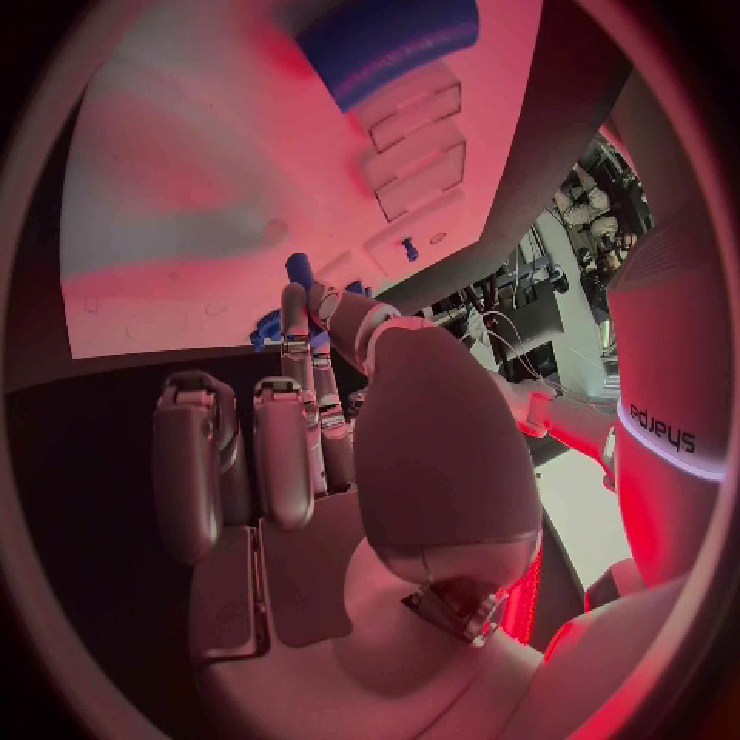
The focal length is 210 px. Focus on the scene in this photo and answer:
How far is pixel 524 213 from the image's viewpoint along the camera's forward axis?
26.2 cm

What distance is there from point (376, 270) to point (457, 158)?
0.546 feet

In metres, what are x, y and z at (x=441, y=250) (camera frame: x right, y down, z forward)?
(0.118, -0.145, 0.284)

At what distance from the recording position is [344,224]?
0.161m

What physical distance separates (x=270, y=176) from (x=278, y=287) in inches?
4.66

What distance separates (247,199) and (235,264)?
0.180 feet

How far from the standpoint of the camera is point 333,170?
0.108 metres

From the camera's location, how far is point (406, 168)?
4.27 inches

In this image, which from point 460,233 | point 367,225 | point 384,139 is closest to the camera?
point 384,139

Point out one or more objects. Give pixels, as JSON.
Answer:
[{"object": "peg", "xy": [296, 273]}]

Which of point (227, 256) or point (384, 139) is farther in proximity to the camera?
point (227, 256)

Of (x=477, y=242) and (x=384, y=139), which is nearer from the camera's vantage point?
(x=384, y=139)

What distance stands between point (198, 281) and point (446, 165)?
0.652ft

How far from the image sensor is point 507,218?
265 millimetres

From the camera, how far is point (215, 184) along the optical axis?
0.076 metres

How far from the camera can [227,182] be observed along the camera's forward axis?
0.080 meters

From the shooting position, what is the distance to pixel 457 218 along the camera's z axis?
0.684 feet

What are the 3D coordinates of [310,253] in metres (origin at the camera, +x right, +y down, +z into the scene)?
(-0.050, -0.086, 0.178)
